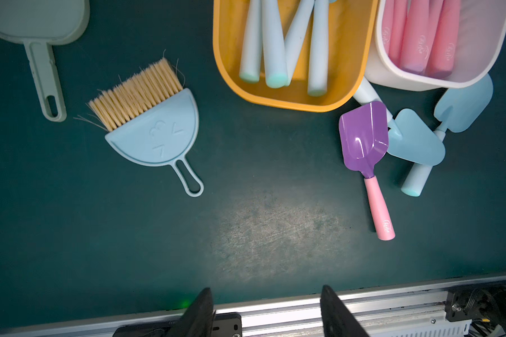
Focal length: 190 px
The sideways and vertical offset from the gripper's axis to the round blue shovel @ (464, 107) is 30.7 centimeters to the right and 4.7 centimeters up.
The range from the camera to the round blue shovel @ (464, 107) is 29.4 centimeters.
